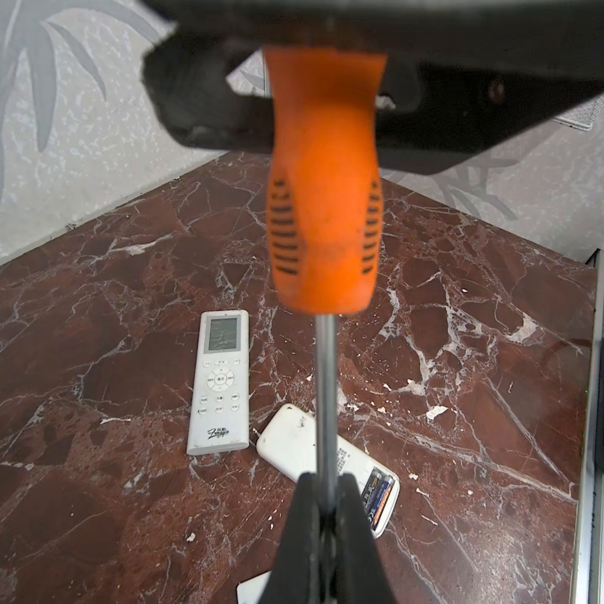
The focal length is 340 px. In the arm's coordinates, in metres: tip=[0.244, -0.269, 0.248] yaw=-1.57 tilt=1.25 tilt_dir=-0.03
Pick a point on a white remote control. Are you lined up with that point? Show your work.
White remote control: pixel (219, 407)
Spot straight below the gripper: (330, 496)
Error right in the image ~ -0.090 m
Error up in the image ~ 0.137 m
Image right, in the arm's axes = (cos(yaw), sin(yaw)) = (cos(-1.57), sin(-1.57)) = (0.001, -1.000)
Image up, in the arm's axes = (-sin(yaw), cos(yaw)) = (1.000, 0.001)
Move = error right * image right + error up * image up = -0.090 * (0.001, -1.000) + 0.137 * (1.000, 0.001) = (0.137, 0.090) m
New position = tip + move = (0.244, -0.269) + (0.137, 0.090) = (0.381, -0.179) m
Length of the move = sqrt(0.137**2 + 0.090**2) = 0.164 m
Lined up (within 0.02 m)? 0.164 >= 0.02, so no
